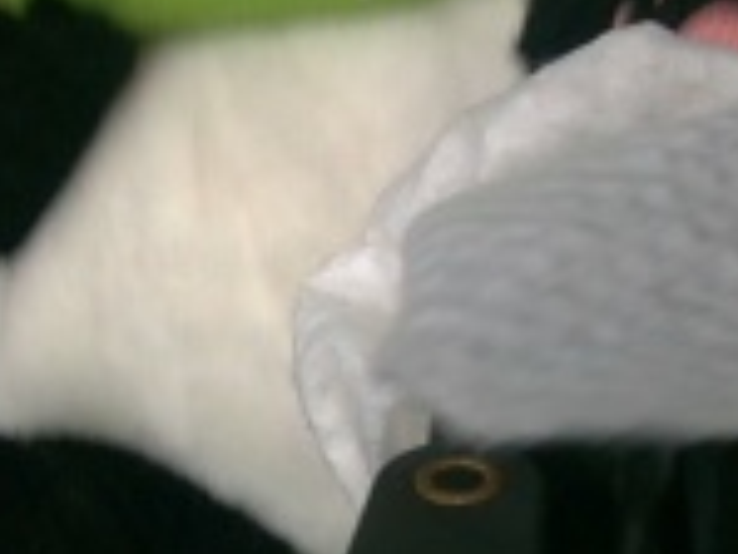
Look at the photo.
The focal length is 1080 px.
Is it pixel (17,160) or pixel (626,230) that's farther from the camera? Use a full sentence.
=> Depth comparison of pixel (17,160) and pixel (626,230): the farther is pixel (17,160).
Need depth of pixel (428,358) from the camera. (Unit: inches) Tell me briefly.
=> Looking through the camera, pixel (428,358) is about 3.5 inches away.
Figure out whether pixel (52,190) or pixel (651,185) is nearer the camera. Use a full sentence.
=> Of pixel (651,185) and pixel (52,190), the shallower in depth is pixel (651,185).
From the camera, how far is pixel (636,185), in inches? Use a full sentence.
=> Relative to the camera, pixel (636,185) sits at a depth of 3.5 inches.
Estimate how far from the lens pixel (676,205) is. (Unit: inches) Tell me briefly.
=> The picture puts pixel (676,205) at a depth of 3.4 inches.
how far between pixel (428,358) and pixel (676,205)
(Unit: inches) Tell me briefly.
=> From pixel (428,358) to pixel (676,205) it is 0.9 inches.
